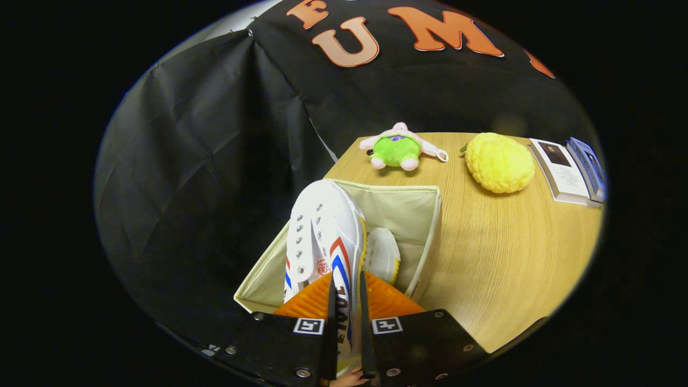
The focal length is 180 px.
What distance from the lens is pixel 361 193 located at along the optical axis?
235mm

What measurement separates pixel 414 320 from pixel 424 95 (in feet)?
2.498

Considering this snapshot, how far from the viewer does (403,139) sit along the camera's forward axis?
1.385 feet

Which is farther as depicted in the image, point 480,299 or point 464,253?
point 464,253

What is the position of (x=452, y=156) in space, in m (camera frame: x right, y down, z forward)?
(0.302, -0.149, 0.440)

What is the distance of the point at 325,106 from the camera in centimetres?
81.4

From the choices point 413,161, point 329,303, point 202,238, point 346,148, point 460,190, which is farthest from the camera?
point 346,148

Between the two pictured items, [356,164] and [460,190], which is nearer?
[460,190]

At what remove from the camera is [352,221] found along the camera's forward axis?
149mm

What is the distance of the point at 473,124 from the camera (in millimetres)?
500

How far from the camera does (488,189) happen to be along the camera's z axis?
29.3 centimetres

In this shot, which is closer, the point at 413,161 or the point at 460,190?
the point at 460,190

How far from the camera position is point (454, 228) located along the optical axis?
0.303 metres

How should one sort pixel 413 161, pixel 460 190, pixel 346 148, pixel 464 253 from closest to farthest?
pixel 464 253, pixel 460 190, pixel 413 161, pixel 346 148

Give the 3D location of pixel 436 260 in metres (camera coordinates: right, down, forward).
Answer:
(0.158, 0.125, 0.274)

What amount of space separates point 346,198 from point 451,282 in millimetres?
248

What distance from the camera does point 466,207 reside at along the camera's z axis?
321 mm

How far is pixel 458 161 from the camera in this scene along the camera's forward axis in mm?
415

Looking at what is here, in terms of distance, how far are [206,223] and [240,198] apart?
0.219m

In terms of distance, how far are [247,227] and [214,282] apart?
390 millimetres

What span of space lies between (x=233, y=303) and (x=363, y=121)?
1307 millimetres

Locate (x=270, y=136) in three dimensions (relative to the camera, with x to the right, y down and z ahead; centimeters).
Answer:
(-39.4, -36.9, 76.7)

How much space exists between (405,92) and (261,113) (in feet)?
2.230
